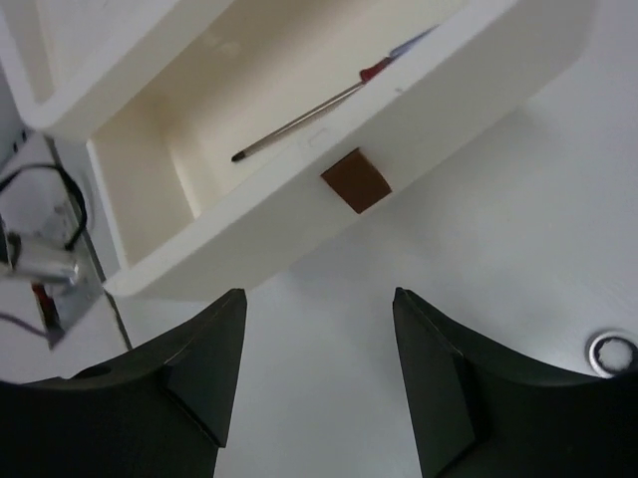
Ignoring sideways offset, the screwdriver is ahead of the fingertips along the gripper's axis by 138 mm.
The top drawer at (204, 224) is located 70 mm from the end effector's fingertips.
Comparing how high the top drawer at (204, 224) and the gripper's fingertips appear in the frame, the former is higher.
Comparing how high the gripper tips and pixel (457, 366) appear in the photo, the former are higher.
